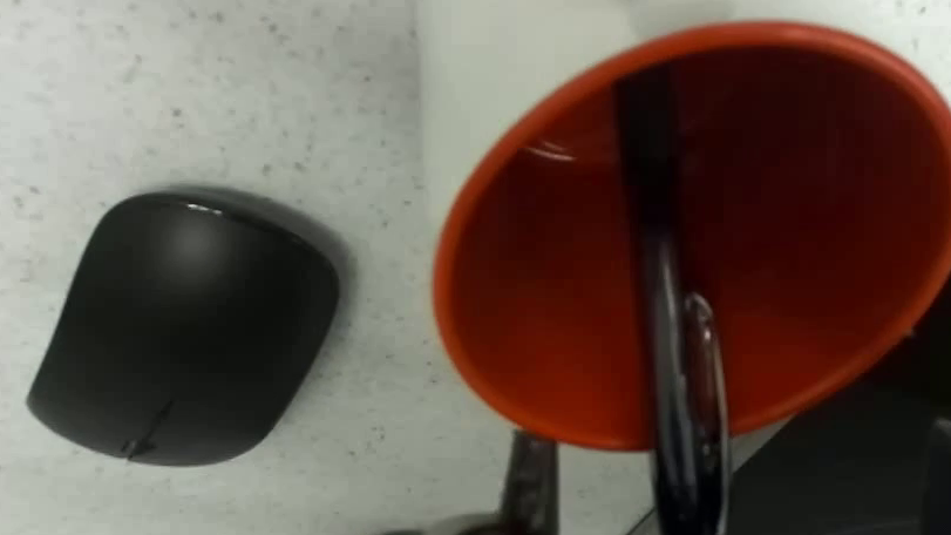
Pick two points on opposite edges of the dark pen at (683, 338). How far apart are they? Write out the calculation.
Physical span ≈ 1.4 cm
Edge pixels: (642, 342), (717, 335)
Apparent span = √((717 - 642)² + (342 - 335)²) = 75 px
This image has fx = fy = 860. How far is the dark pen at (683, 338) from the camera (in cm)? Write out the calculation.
Distance = focal length · physical span / apparent span = 860 · 1.4 / 75 = 16.1 cm
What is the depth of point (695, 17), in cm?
10.3
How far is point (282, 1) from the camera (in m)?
0.187
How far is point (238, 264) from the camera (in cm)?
21.6
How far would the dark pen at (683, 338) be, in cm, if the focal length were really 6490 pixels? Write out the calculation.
Distance = focal length · physical span / apparent span = 6490 · 1.4 / 75 = 121.1 cm
